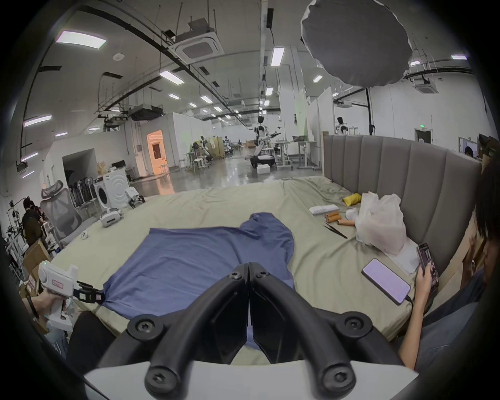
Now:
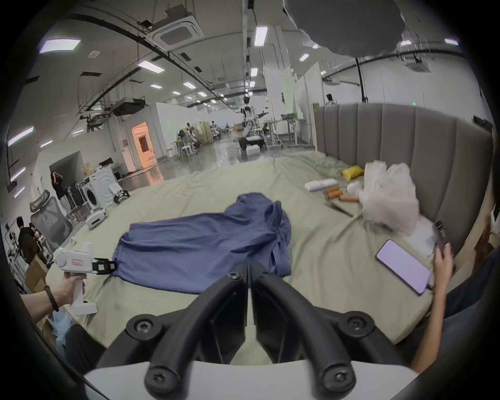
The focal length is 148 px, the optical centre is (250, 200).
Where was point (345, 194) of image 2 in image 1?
[343, 219]
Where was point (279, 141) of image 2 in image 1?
[289, 162]
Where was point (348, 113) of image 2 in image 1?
[353, 144]
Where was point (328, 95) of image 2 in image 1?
[339, 118]
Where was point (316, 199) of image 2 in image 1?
[318, 221]
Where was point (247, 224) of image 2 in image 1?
[259, 239]
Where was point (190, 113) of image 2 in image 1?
[204, 127]
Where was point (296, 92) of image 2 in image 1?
[308, 114]
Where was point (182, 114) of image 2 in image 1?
[197, 127]
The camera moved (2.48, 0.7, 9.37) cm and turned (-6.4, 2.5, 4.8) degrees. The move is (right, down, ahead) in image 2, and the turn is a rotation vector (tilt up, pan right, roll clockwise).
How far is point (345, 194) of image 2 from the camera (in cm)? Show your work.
Match in image 1: (343, 219)
Lens distortion: too large to triangulate
Depth by eye ≈ 47.6 cm
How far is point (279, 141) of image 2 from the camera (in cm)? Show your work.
Match in image 1: (289, 162)
Lens distortion: small
Corrected for the turn = (289, 162) rotated by (6.4, -2.5, -4.8) degrees = (279, 141)
Shift in x = 279 - 279 = 0 px, too small to triangulate
Depth by eye ≈ 421.8 cm
